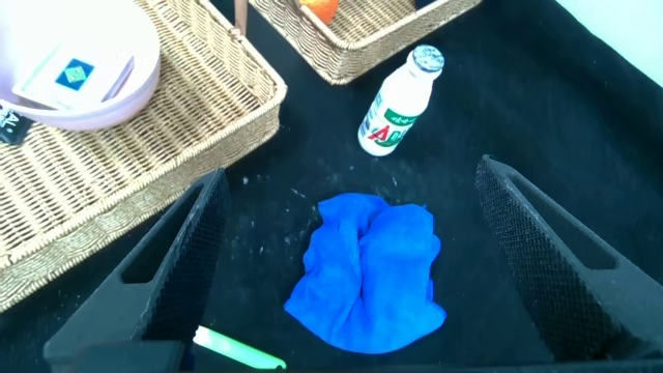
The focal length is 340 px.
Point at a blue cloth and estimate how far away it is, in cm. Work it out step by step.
Pixel: (359, 300)
Endpoints: (356, 351), (389, 206)
Span in the image = sqrt((389 - 356)^2 + (351 - 206)^2) = 149 px
Real span: about 14.1 cm
Depth = focal length * real span / span in the image = 340 * 14.1 / 149 = 32.2 cm
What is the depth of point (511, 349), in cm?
35.1
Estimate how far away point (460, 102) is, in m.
0.49
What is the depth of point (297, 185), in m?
0.38
